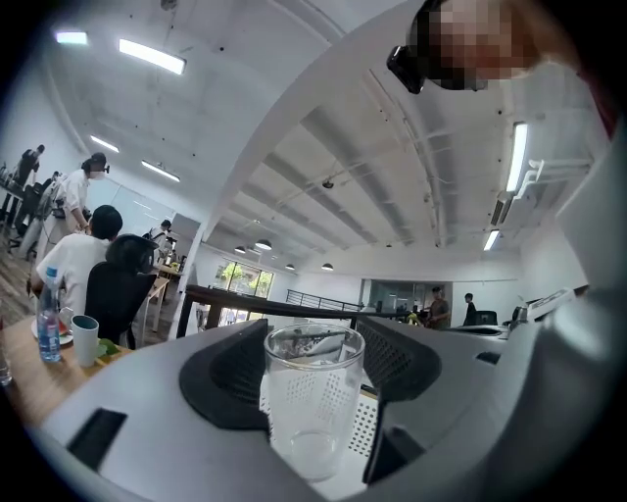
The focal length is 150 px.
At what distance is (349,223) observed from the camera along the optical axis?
4868 mm

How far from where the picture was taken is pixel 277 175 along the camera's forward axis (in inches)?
136.78

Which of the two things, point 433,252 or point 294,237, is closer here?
point 433,252

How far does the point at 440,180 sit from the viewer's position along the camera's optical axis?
2.122 metres

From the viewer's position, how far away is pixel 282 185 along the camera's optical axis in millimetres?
3834

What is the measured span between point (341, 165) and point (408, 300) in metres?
5.350

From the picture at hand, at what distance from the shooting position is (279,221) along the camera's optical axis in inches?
220.86

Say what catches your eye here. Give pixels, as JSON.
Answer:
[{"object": "clear glass cup", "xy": [311, 392]}]

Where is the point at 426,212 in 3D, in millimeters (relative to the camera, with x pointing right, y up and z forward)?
(2744, 835, 2970)

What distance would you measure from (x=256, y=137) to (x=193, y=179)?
15.660 feet

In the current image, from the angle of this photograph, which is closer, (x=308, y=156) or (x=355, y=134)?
(x=355, y=134)

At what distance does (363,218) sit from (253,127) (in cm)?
384.1

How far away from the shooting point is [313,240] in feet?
22.488

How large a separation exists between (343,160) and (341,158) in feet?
0.192

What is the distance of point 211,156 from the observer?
9.691 feet

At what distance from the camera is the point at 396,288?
5.395 metres

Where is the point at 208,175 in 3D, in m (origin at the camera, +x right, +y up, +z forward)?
(-3.128, 2.181, 3.669)

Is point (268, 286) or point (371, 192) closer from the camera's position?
point (371, 192)
